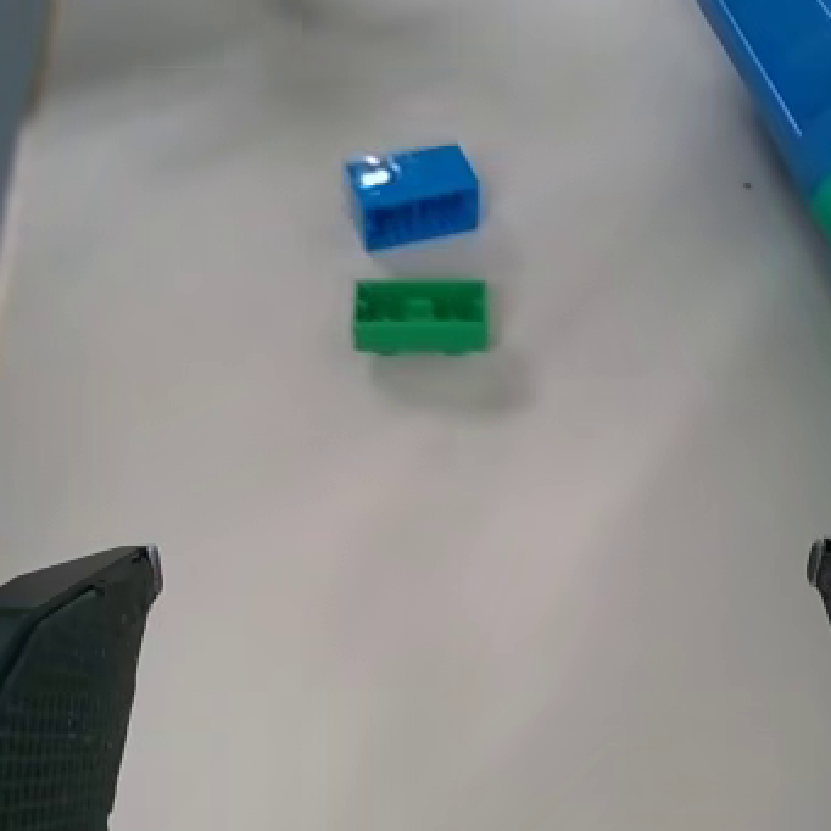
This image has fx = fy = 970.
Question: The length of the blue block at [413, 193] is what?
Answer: 32 mm.

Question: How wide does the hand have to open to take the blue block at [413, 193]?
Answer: 22 mm.

